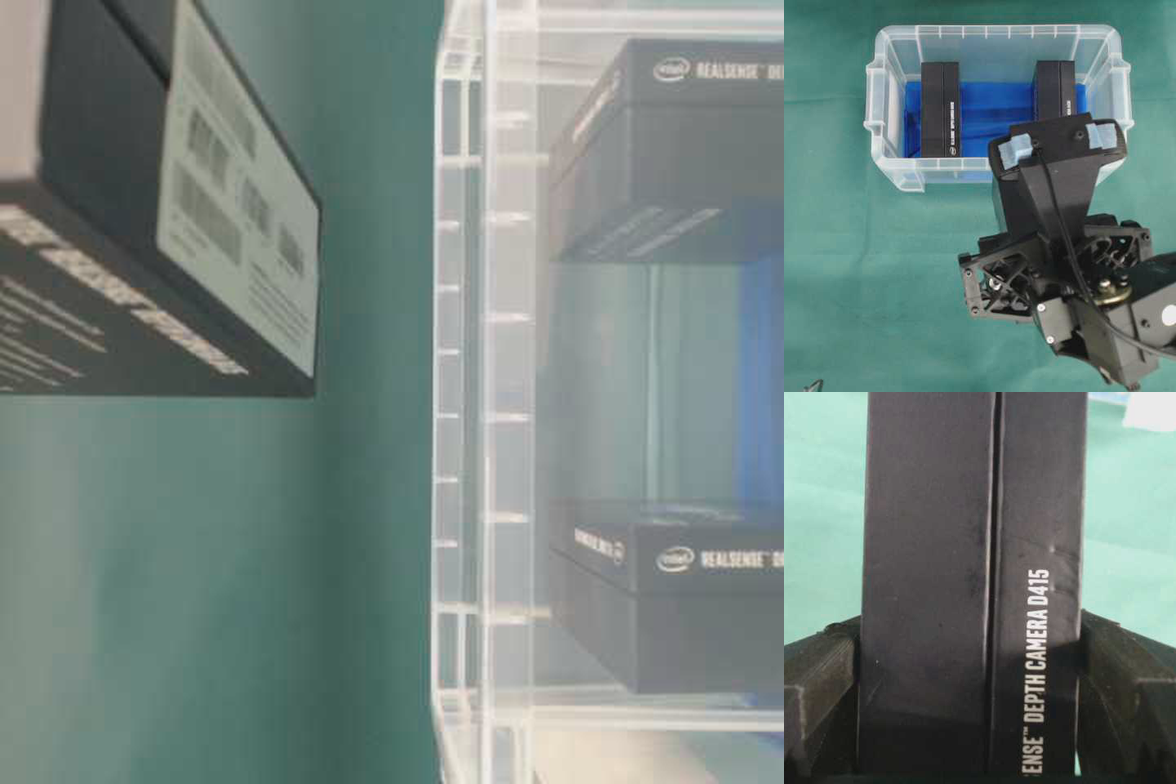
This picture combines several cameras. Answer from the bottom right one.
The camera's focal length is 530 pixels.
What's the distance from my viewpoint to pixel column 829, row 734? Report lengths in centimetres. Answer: 11.8 cm
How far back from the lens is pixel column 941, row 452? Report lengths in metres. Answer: 0.100 m
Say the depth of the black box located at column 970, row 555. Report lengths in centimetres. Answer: 10.1 cm
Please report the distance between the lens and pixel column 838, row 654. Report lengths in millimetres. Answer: 107 mm
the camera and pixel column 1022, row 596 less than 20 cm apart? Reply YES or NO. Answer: YES
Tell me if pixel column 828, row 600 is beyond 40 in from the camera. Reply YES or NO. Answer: NO
